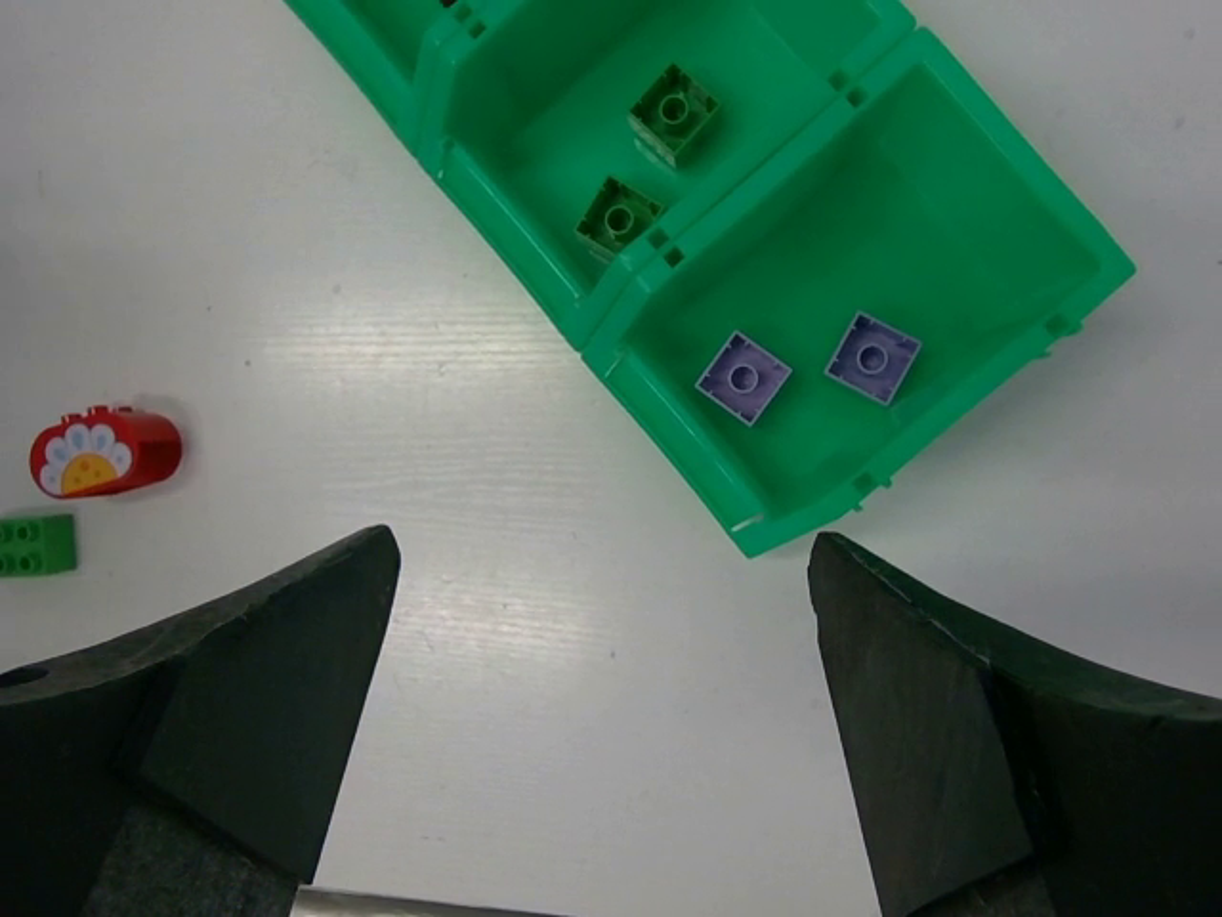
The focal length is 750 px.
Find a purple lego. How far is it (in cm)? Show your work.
Location: (745, 377)
Opposite edges: (724, 405), (764, 349)
Size in pixels = sqrt((764 - 724)^2 + (405 - 349)^2) = 69 px
Physical size ≈ 3.1 cm
Distance from the camera = focal length * physical size / size in pixels = 750 * 3.1 / 69 = 33.7 cm
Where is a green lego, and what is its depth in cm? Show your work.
Location: (35, 545)
Opposite edges: (35, 518), (39, 573)
Size in pixels = sqrt((39 - 35)^2 + (573 - 518)^2) = 55 px
Physical size ≈ 3.0 cm
Distance from the camera = focal length * physical size / size in pixels = 750 * 3.0 / 55 = 40.9 cm
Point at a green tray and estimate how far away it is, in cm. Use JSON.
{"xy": [854, 180], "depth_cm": 33.9}
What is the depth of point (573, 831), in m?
0.380
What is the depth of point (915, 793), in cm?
9.3
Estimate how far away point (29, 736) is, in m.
0.060
